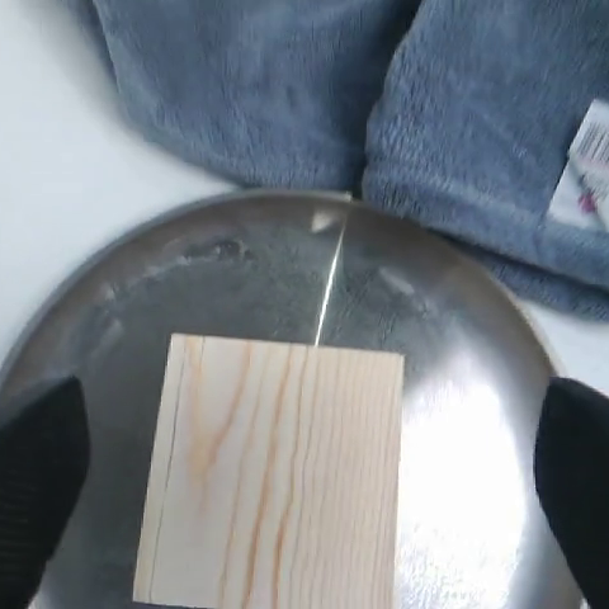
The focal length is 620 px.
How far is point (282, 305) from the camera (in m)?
0.288
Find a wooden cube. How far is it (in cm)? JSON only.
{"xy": [274, 470], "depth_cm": 19.4}
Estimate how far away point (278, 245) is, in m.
0.293
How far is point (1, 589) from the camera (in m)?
0.092
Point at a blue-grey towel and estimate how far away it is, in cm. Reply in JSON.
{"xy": [471, 152], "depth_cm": 25.5}
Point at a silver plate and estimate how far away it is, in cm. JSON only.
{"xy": [204, 273], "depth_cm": 29.0}
